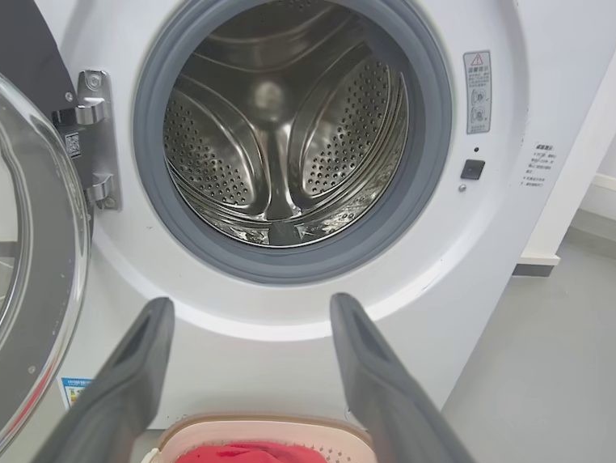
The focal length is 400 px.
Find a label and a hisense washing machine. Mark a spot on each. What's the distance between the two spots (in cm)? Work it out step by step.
Label: at (475, 59), depth ≈ 38.3 cm
Hisense washing machine: at (44, 205), depth ≈ 29.4 cm
Gap in the image plane ≈ 40.5 cm
Depth gap = 38.3 − 29.4 = 8.9 cm
Distance = √(gap in the image plane² + depth gap²) = √(40.5² + 8.9²) = 41.5 cm
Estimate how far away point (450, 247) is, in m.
0.50
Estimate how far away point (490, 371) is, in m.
0.88
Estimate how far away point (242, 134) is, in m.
0.77
